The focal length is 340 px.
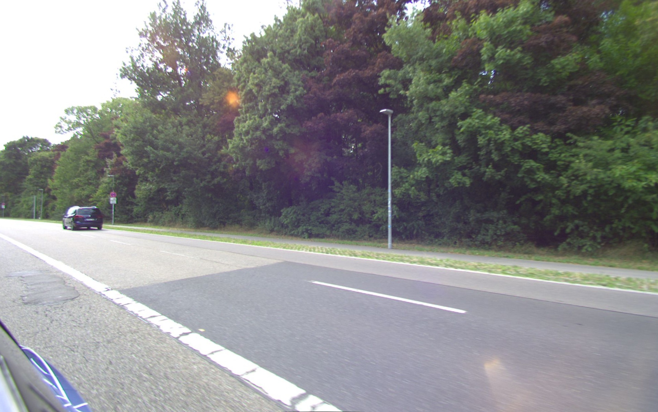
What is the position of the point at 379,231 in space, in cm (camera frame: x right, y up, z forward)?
(290, -137, 1793)

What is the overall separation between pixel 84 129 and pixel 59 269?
53572 mm

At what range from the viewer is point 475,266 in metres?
8.34

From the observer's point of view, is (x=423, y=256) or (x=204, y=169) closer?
(x=423, y=256)

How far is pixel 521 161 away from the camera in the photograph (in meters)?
11.0

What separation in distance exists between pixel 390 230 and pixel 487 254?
547 centimetres

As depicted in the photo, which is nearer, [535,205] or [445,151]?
[445,151]

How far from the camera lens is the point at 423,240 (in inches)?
607

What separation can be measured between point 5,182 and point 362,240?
3744 inches

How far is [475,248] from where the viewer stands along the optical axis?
13132 millimetres

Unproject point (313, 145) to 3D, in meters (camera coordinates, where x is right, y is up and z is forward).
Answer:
(-0.60, 3.17, 18.94)

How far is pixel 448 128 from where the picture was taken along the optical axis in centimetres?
1258

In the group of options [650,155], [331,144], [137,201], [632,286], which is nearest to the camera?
[632,286]

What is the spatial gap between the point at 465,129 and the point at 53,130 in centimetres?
6262

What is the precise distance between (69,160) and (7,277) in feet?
174

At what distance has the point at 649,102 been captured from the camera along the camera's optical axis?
12637 mm

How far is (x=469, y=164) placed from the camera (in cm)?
1206

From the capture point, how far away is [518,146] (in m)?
10.7

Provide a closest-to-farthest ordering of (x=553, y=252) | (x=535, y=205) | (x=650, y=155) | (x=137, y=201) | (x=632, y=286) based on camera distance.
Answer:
(x=632, y=286)
(x=650, y=155)
(x=553, y=252)
(x=535, y=205)
(x=137, y=201)

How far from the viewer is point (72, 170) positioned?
49662mm

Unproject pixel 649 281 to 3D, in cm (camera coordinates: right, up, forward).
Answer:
(618, -142, 649)

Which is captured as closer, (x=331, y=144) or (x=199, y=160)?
(x=331, y=144)

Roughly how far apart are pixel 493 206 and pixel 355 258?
253 inches
